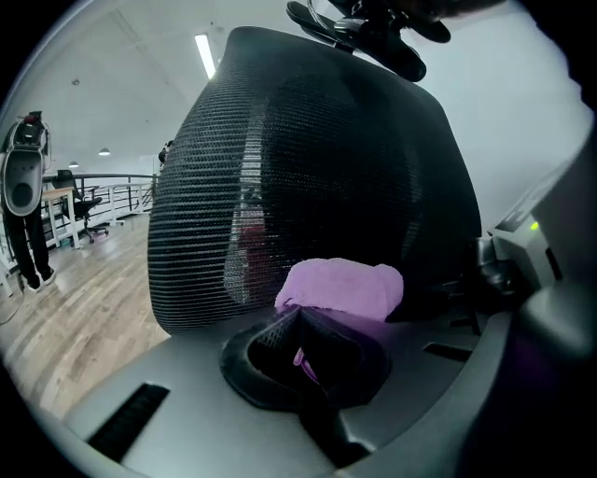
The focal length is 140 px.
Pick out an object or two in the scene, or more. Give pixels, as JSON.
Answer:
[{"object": "purple cloth", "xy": [340, 288]}]

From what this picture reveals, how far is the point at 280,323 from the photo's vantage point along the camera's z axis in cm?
8.1
